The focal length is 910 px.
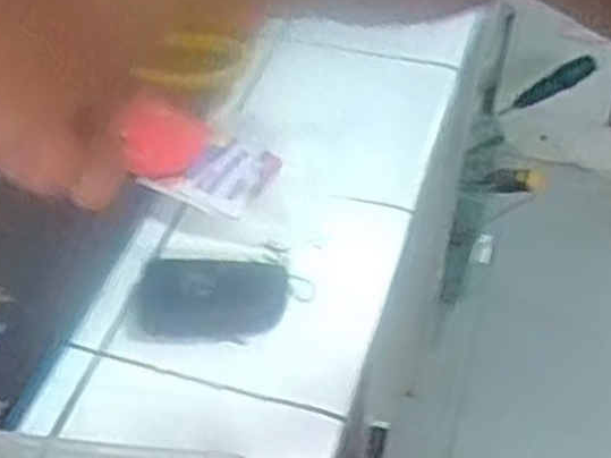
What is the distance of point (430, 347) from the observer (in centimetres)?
123.2

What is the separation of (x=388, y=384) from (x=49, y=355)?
897 millimetres

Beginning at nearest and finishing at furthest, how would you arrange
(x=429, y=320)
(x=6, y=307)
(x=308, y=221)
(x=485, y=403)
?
(x=6, y=307)
(x=308, y=221)
(x=429, y=320)
(x=485, y=403)

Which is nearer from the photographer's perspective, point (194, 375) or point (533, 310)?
point (194, 375)

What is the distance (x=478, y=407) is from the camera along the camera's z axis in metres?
1.344

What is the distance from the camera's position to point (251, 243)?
0.414m

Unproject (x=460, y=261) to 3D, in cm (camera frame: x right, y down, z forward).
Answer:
(21.1, 4.4, 124.4)

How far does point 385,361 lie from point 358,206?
81.8 centimetres

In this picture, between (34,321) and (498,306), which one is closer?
(34,321)

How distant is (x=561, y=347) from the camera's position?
1366 mm

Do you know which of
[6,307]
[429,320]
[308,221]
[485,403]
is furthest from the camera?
[485,403]

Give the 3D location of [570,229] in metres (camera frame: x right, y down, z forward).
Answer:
(0.379, 0.001, 1.312)

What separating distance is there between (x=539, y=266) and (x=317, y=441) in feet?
3.475

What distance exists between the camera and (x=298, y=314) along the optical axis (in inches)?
15.24

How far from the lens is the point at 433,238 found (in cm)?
117.3

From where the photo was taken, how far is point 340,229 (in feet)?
1.369

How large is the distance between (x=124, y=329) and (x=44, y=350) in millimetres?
33

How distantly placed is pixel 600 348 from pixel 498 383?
0.163 meters

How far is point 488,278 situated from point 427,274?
8.76 inches

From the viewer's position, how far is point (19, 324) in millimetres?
371

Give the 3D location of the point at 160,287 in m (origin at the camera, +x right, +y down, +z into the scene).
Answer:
(-0.062, 0.025, 0.384)

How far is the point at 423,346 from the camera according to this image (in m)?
1.224

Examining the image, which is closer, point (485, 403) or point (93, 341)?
point (93, 341)
